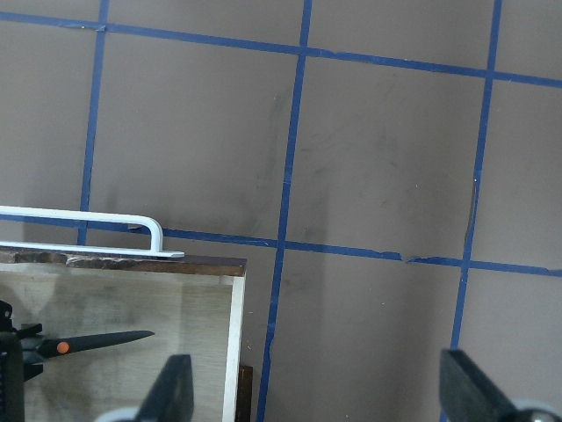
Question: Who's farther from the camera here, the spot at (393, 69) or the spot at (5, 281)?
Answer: spot at (393, 69)

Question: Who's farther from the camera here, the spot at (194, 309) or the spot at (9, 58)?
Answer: spot at (9, 58)

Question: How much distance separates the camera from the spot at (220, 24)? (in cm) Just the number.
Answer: 49.3

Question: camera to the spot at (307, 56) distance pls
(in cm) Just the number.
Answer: 49.9

